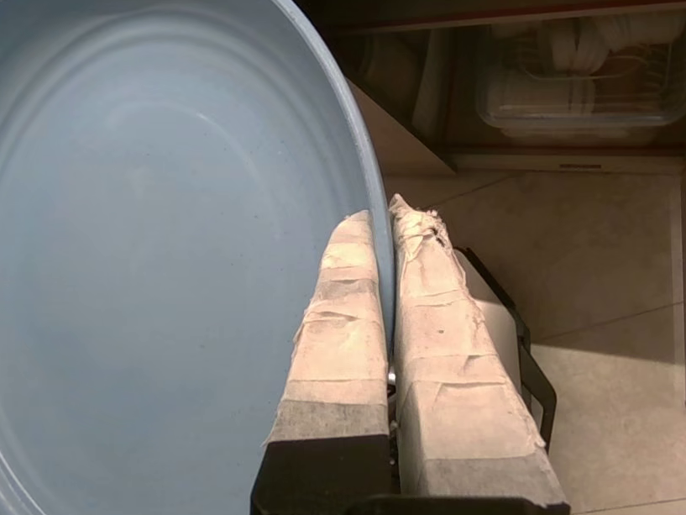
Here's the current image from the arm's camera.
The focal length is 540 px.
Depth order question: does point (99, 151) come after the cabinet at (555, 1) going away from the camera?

No

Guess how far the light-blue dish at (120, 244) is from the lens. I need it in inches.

7.7 inches

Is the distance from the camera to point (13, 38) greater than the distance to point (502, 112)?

No

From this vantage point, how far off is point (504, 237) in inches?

43.5 inches

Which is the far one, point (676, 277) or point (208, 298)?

Point (676, 277)

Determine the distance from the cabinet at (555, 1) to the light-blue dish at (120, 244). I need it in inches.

23.6 inches

